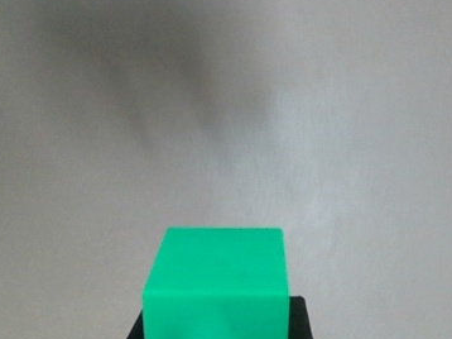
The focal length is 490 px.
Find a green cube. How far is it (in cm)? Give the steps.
Location: (216, 297)
Endpoints: (143, 318), (288, 318)
Apparent span = 288 − 143 = 145 px
Physical span ≈ 3.4 cm
Distance from the camera = focal length × physical span ÷ apparent span = 490 × 3.4 ÷ 145 = 11.5 cm
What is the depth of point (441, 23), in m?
0.30
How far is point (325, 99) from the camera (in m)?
0.31
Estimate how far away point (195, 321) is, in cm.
11.3
